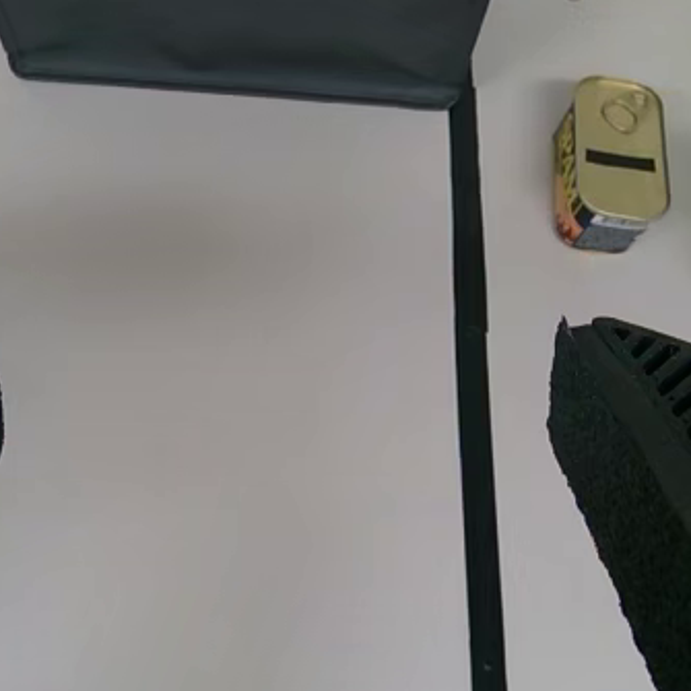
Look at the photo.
Figure out the length of the small tin at <609, 143>. Round it.

4 in.

what is distance of the small tin at <609, 143> to the camera
Round it.

19 in.

